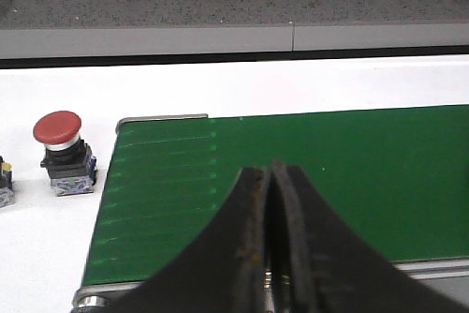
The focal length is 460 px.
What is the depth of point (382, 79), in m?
0.565
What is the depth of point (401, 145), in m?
0.380
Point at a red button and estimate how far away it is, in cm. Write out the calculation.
Position in the image: (55, 127)
Opposite edges: (34, 127), (80, 127)
Size in the image = 80 - 34 = 46 px
True size: about 3.7 cm
Depth = focal length * true size / size in the image = 460 * 3.7 / 46 = 37.0 cm
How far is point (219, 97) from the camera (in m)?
0.536
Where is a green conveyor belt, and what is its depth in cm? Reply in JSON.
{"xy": [394, 170], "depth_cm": 35.9}
